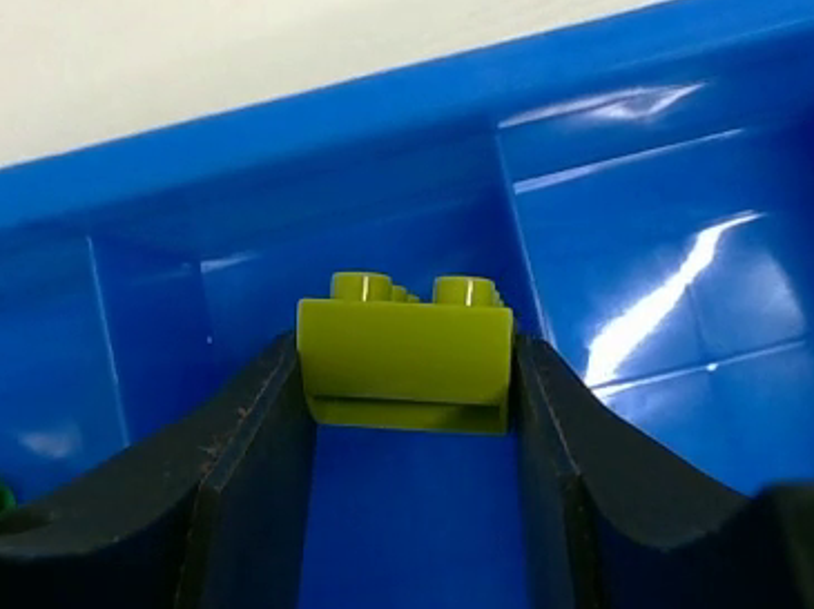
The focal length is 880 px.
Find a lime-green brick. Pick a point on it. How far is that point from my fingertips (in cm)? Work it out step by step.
Where the fingertips would meet: at (414, 355), depth ~ 14.9 cm
Lime-green brick: at (389, 358), depth ~ 12.6 cm
Ahead = object depth - fingertip depth = 12.6 - 14.9 = -2.3 cm
Right of the fingertips ~ -0.3 cm
Down from the fingertips ~ -0.2 cm
Total distance = sqrt(ahead**2 + right**2 + down**2) = sqrt((-2.3)**2 + (-0.3)**2 + (-0.2)**2) = 2.3 cm
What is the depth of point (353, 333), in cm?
12.6
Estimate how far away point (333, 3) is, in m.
0.235
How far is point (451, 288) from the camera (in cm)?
13.0
